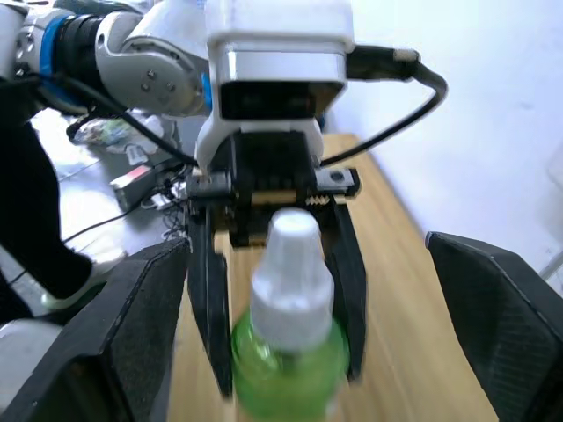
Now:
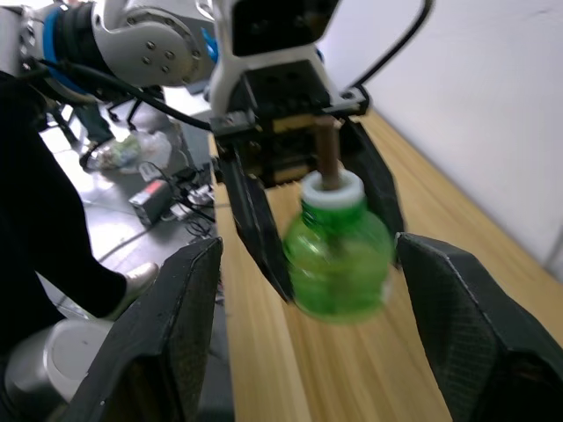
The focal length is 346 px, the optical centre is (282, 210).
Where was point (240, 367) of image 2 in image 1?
[179, 401]
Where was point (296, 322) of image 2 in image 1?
hidden
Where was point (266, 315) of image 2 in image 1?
hidden
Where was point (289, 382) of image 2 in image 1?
out of view
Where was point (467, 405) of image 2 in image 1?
on the gripper
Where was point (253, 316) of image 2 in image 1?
hidden
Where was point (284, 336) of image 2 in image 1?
hidden
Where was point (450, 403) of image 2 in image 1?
on the gripper
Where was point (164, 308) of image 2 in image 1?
on the gripper
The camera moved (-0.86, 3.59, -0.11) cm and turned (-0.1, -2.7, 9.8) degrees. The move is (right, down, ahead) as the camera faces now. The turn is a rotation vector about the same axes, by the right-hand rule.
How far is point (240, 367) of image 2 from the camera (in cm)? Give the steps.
Match in image 1: (179, 401)
Lens distortion: small
With the camera's turn undone = (179, 401) rotated by (0.1, 2.7, -9.8) degrees = (230, 411)
Parallax in y = 411 - 367 = 44 px
Pixels from centre = 411 - 210 = 201 px
Depth = (focal length * move down - pixels from centre * move ahead) / parallax = (346 * 3.59 - 201 * (-0.11)) / 44 = (1242.14 - (-22.11)) / 44 = 1264.25 / 44 = 28.7 cm
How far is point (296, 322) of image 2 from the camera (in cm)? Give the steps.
Match in image 1: hidden, so can't triangulate
Depth ≈ 29.9 cm
